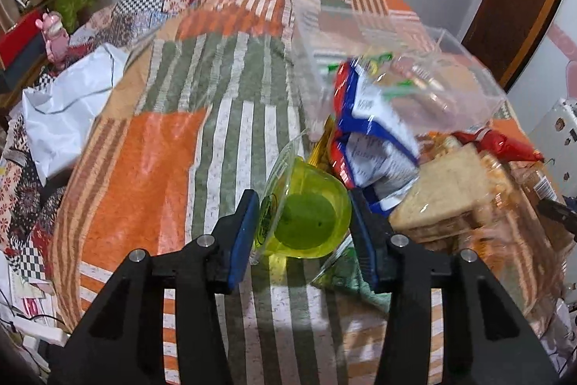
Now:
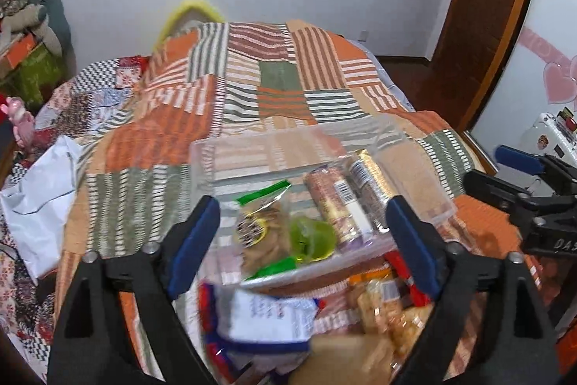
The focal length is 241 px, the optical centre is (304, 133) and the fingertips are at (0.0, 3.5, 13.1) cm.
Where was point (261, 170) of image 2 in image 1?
[341, 53]
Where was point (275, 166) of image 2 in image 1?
[350, 53]
